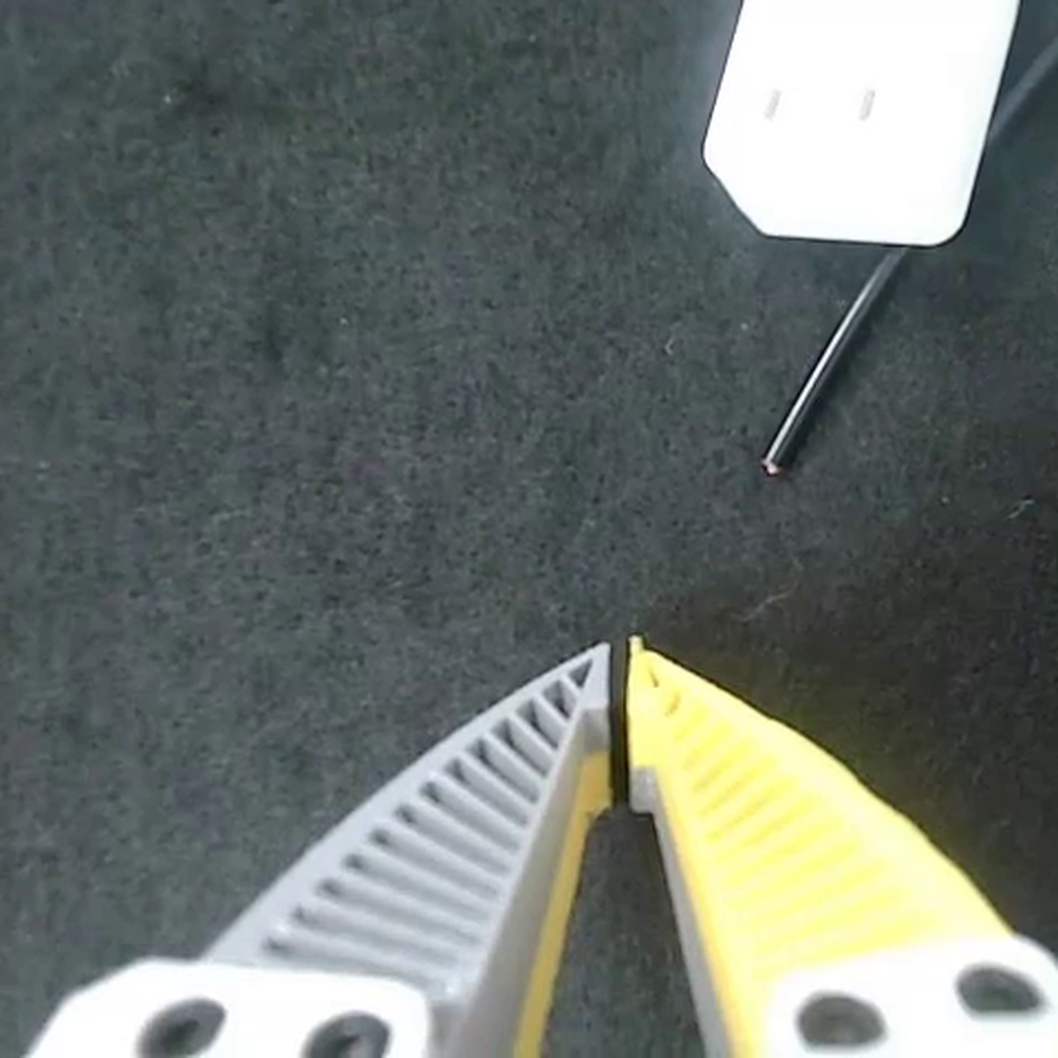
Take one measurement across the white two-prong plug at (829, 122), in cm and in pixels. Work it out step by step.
Real size ≈ 3.4 cm
Opposite edges: (710, 122), (988, 122)
Size in pixels = 988 − 710 = 278 px
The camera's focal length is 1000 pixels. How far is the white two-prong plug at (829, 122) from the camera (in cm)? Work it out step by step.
Distance = focal length × real size ÷ size in pixels = 1000 × 3.4 ÷ 278 = 12.2 cm
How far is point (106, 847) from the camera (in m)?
0.14
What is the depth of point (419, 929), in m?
0.08
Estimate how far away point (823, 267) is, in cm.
13.8
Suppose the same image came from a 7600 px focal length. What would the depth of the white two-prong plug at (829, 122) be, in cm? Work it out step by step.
Distance = focal length × real size ÷ size in pixels = 7600 × 3.4 ÷ 278 = 92.9 cm
